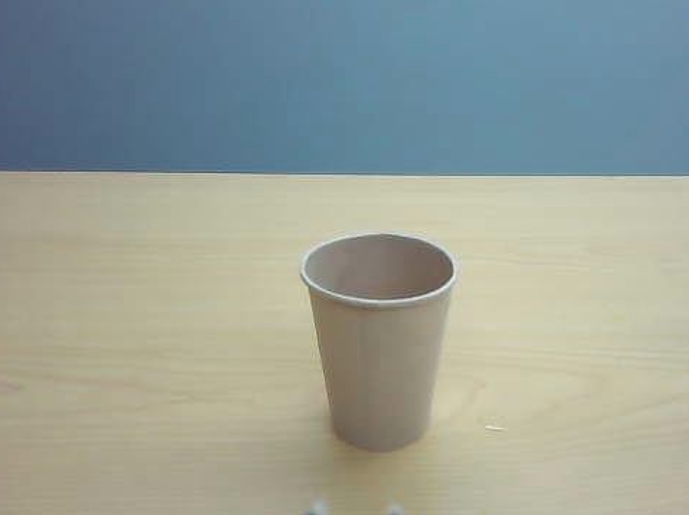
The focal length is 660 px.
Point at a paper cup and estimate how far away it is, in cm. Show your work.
Location: (379, 284)
Endpoints: (370, 234), (414, 440)
Apparent size = sqrt((414 - 370)^2 + (440 - 234)^2) = 211 px
Actual size ≈ 10.9 cm
Depth = focal length * actual size / apparent size = 660 * 10.9 / 211 = 34.1 cm
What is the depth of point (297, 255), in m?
0.539
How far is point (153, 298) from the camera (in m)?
0.472
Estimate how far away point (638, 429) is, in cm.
35.2
